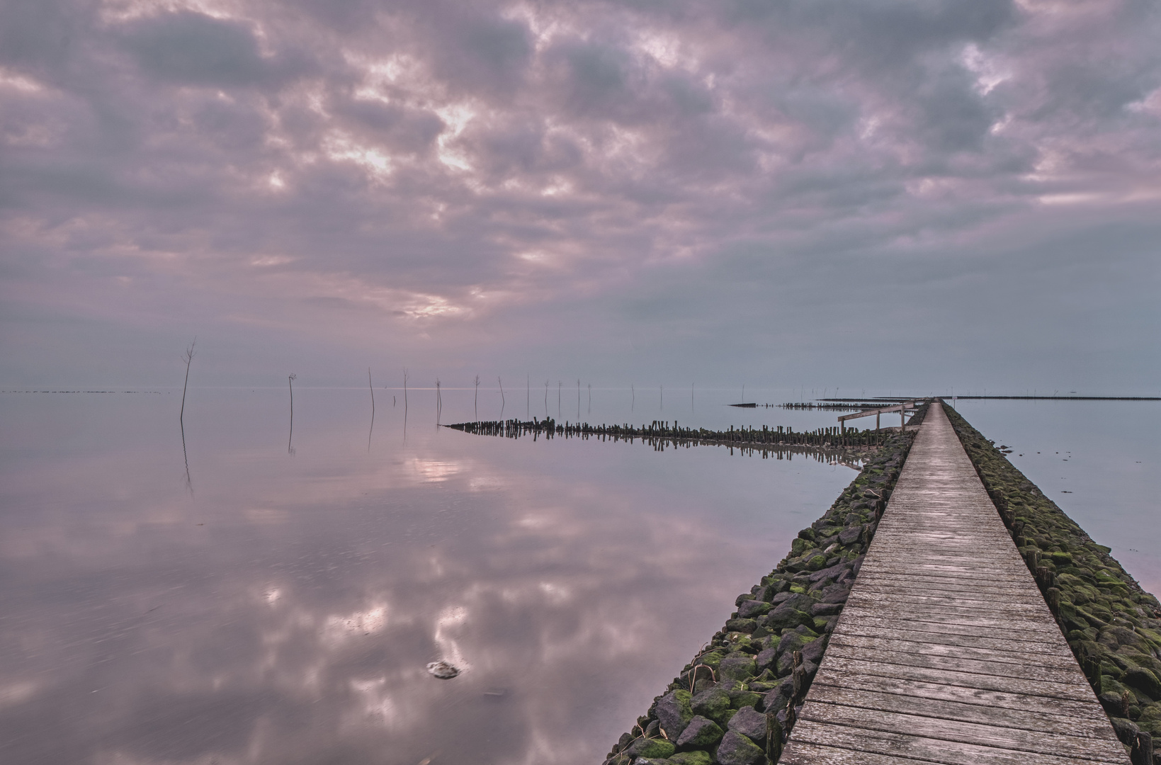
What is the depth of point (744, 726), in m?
4.383
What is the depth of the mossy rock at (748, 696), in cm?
508.2
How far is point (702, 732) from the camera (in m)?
4.562
